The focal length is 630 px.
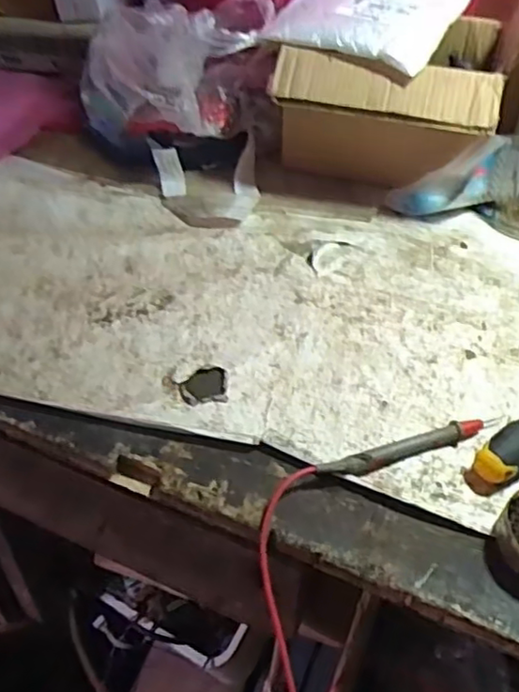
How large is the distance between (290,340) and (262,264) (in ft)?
0.34

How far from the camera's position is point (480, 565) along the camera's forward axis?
15.19 inches

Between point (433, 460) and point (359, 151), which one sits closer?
point (433, 460)

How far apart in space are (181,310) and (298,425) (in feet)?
0.50

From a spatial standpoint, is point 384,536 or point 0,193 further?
point 0,193

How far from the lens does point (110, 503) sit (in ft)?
1.68

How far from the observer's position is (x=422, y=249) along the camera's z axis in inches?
23.45

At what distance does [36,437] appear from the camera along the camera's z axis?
1.452 ft

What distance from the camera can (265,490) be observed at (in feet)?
1.37

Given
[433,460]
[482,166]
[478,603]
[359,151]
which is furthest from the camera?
[359,151]

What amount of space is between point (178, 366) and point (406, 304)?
0.677 ft

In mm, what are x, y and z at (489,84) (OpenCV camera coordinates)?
(208, -236, 551)

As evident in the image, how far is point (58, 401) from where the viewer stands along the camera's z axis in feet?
1.53

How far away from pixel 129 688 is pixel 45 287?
2.015 ft

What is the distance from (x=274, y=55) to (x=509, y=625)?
1.733 feet

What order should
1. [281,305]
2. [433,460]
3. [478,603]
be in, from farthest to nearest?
[281,305], [433,460], [478,603]

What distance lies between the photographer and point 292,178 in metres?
0.71

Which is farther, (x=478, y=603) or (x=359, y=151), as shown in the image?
(x=359, y=151)

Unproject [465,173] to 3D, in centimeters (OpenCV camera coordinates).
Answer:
(20.2, -17.0, 60.4)

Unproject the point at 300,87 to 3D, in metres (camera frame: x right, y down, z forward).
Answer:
(0.038, -0.241, 0.575)

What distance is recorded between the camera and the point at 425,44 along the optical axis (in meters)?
0.57

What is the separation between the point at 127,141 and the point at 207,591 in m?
0.47

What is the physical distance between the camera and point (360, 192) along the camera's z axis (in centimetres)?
70.8
